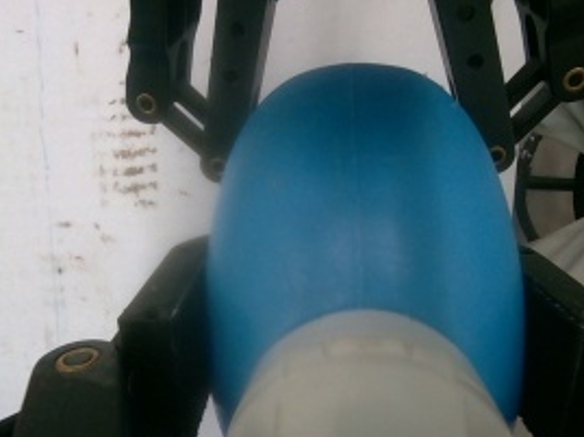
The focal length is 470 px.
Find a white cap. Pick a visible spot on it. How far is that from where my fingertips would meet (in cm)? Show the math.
Where the fingertips would meet: at (342, 286), depth ≈ 11.4 cm
White cap: at (370, 433), depth ≈ 5.4 cm
Ahead = object depth - fingertip depth = 5.4 - 11.4 = -6.0 cm
Right of the fingertips ≈ -0.2 cm
Down from the fingertips ≈ 1.3 cm
Total distance = √(ahead² + right² + down²) = √((-6.0)² + (-0.2)² + 1.3²) = 6.1 cm
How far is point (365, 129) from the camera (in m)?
0.08
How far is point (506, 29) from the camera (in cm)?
27.3
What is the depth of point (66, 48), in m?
0.30
